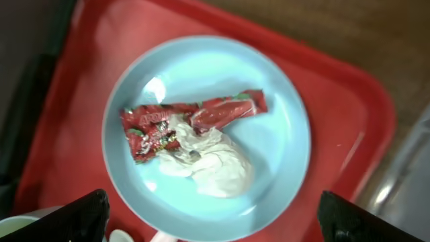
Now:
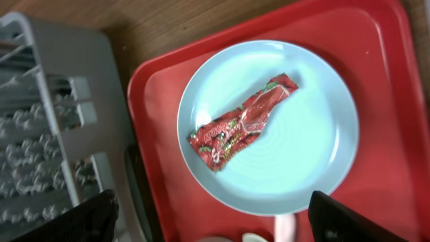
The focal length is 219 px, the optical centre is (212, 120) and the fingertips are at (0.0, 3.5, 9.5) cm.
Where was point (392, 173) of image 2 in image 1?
out of view
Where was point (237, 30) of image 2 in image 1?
[248, 29]
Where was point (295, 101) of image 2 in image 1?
[257, 125]
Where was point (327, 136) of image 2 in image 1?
[261, 186]
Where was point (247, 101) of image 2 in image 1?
[210, 101]
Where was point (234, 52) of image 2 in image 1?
[231, 47]
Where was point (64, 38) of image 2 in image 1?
out of view
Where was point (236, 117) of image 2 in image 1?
[189, 113]
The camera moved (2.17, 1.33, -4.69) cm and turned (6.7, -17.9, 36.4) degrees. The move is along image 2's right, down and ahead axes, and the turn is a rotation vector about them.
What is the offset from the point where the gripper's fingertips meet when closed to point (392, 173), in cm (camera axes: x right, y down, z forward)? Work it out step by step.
In image 1: out of view, so can't triangulate
Depth ≈ 20.9 cm
Right of the camera ≈ 17.4 cm
Down from the camera ≈ 5.1 cm
Offset = (right, down, depth) - fingertips = (17.4, 5.1, 20.9) - (0.0, 3.5, 9.5) = (17.4, 1.6, 11.4) cm
Between the fingers? no
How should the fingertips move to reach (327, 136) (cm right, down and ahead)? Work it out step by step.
In image 1: (261, 186)
Lens distortion: small
Corrected for the turn = (261, 186) rotated by (-6.7, 17.9, -36.4) degrees = (387, 151)
Parallax in x = 387 - 327 = 60 px
Pixels from centre = 387 - 212 = 175 px
Depth = (focal length × move right - pixels from centre × move ahead) / parallax = (219 × 2.17 - 175 × (-4.69)) / 60 = (475.23 - (-820.75)) / 60 = 1295.98 / 60 = 21.6 cm
Right of the camera = (x - centre x) × depth / focal length = (327 - 212) × 21.6 / 219 = 11.3 cm
Down from the camera = (y - centre y) × depth / focal length = (136 - 120) × 21.6 / 219 = 1.6 cm
Offset = (right, down, depth) - fingertips = (11.3, 1.6, 21.6) - (0.0, 3.5, 9.5) = (11.3, -1.9, 12.1) cm
Between the fingers? no
